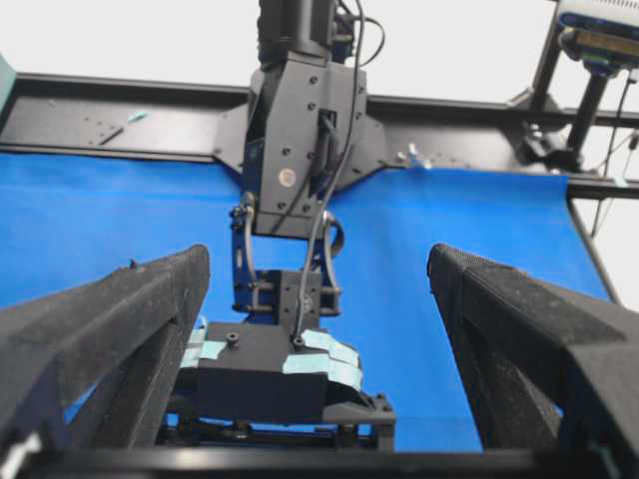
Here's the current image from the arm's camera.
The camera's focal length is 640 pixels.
Who's farther from the camera here, the spot at pixel (603,142) or the spot at pixel (474,314)?
a) the spot at pixel (603,142) b) the spot at pixel (474,314)
a) the spot at pixel (603,142)
The spot at pixel (268,265) is how far from the spot at pixel (395,221)?
a) 15.2 cm b) 9.3 cm
a) 15.2 cm
Which one is farther, camera-wise: the spot at pixel (268,265) or the spot at pixel (360,143)?
a) the spot at pixel (360,143) b) the spot at pixel (268,265)
a) the spot at pixel (360,143)
Identify whichever of the spot at pixel (617,434) and the spot at pixel (101,340) lies farther from the camera.
a) the spot at pixel (101,340) b) the spot at pixel (617,434)
a) the spot at pixel (101,340)
Depth estimate for the spot at pixel (395,221), please.
a) 67.5 cm b) 46.0 cm
a) 67.5 cm
Next, the distance between the spot at pixel (603,142) and the spot at pixel (360,143).
a) 21.2 cm b) 53.8 cm c) 85.7 cm d) 33.8 cm
d) 33.8 cm
